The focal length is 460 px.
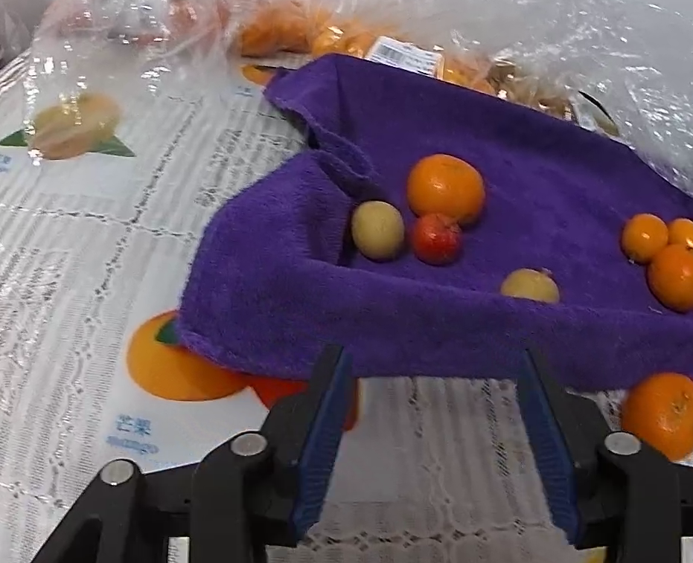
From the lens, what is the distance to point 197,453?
5.07 inches

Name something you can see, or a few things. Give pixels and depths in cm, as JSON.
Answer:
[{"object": "purple towel", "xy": [516, 319], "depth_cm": 15.5}]

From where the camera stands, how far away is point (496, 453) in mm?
153

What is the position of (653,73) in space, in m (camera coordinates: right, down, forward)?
(0.267, -0.184, 0.307)

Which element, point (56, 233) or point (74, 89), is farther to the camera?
point (74, 89)

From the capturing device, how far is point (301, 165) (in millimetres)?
180

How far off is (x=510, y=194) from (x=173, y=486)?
247mm

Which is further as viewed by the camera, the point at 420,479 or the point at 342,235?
the point at 342,235

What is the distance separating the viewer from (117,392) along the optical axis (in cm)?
13.4

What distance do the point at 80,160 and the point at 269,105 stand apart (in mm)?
131

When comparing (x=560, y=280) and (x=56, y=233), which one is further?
(x=560, y=280)

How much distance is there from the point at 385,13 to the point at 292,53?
8.7 centimetres

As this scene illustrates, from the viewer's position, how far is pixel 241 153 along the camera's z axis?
0.793ft

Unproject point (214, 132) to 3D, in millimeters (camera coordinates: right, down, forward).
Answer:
(-80, -84, 249)

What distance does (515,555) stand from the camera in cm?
12.4

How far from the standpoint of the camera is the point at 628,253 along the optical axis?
0.250 m

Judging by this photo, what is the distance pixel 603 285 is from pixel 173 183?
0.231 meters

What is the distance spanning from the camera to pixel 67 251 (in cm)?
16.6
